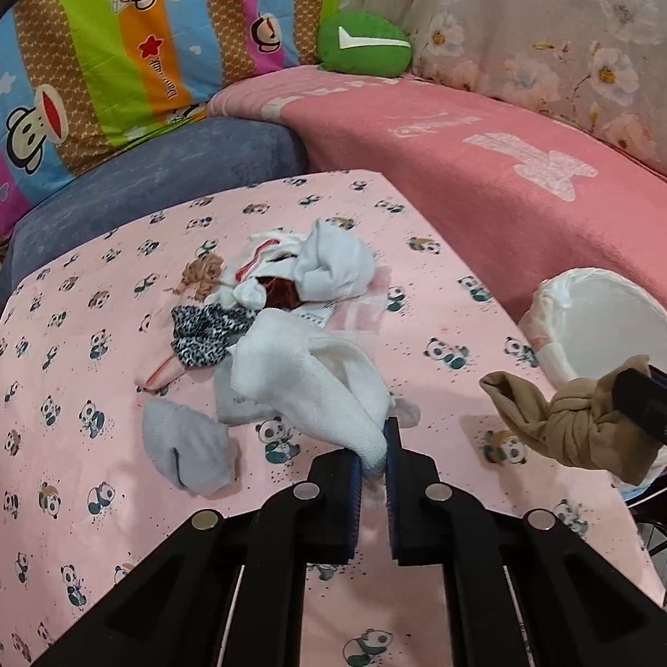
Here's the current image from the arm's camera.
Q1. Rotate the picture 90 degrees anticlockwise: which edge, bottom or top, is the pale grey cloth seen at (190, 448) now closer to?
A1. bottom

Q2. If the goal is to get the pale grey cloth seen at (190, 448) farther from the photo's vertical midline, should I tap its right or left side?
A2. right

